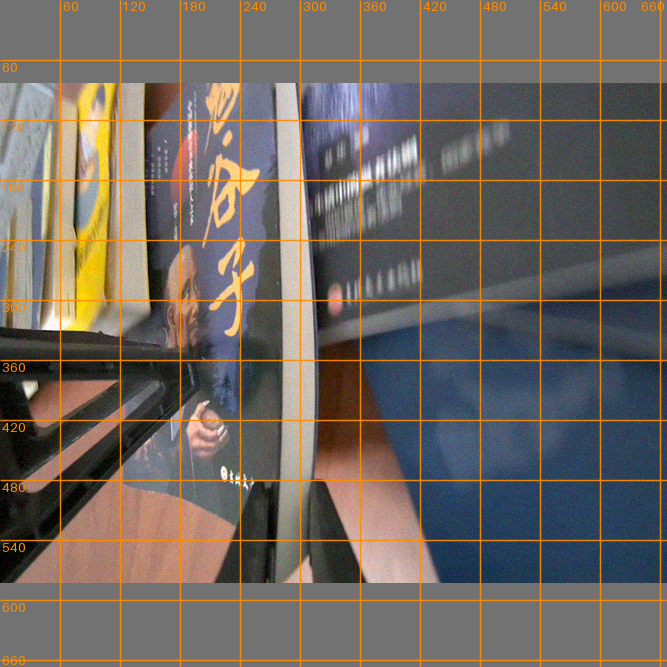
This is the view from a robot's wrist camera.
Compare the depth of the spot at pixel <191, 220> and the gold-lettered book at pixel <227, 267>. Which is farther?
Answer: the spot at pixel <191, 220>
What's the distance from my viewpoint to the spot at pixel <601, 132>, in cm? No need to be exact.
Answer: 7 cm
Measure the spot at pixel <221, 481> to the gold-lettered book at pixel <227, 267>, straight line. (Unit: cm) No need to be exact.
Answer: 9 cm
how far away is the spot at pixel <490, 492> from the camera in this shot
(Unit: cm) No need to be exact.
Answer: 10 cm
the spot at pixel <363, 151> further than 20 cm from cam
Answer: no
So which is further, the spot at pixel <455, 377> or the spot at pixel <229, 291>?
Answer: the spot at pixel <229, 291>
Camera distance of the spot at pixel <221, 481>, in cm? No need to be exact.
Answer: 14 cm
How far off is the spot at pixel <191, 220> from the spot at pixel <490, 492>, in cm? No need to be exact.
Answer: 17 cm
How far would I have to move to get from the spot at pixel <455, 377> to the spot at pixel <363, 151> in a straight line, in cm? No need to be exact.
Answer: 7 cm
